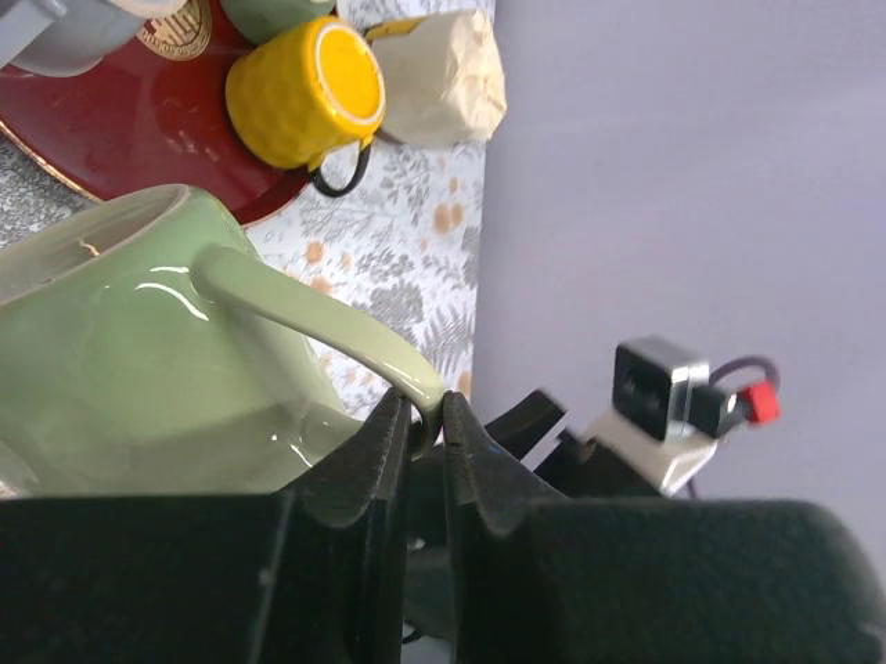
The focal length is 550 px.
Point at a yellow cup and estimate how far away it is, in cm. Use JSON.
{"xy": [306, 96], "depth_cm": 35.6}
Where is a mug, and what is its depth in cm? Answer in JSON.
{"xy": [161, 372], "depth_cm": 13.0}
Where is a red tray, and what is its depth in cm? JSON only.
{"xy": [121, 127], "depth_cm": 33.5}
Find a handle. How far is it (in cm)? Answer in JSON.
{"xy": [229, 277], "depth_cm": 12.9}
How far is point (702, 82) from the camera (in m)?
0.669
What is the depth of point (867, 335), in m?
0.599
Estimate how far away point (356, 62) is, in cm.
38.3
